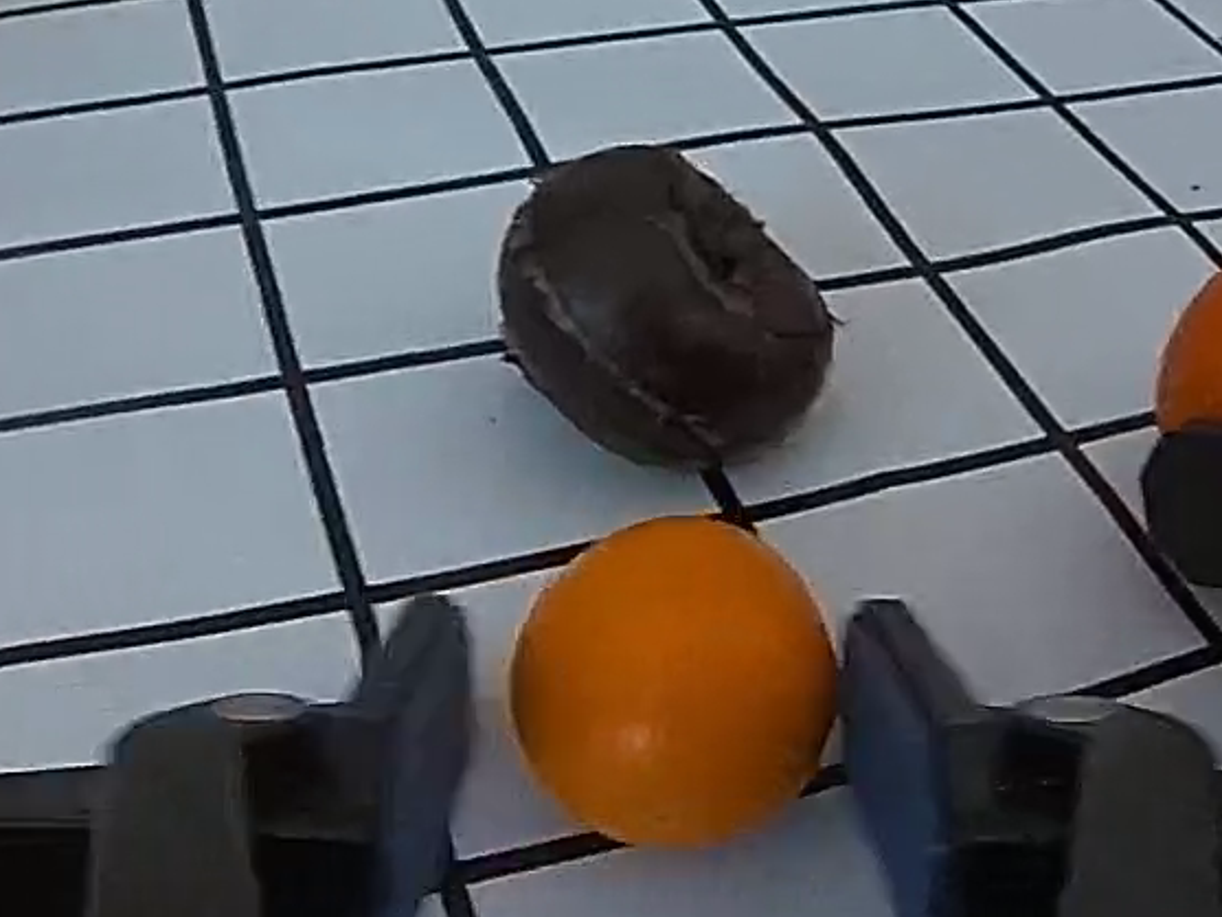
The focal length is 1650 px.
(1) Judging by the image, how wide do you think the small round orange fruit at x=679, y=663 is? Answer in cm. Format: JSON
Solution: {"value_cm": 2.9}
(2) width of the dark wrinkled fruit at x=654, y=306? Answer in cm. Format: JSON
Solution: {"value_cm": 4.2}
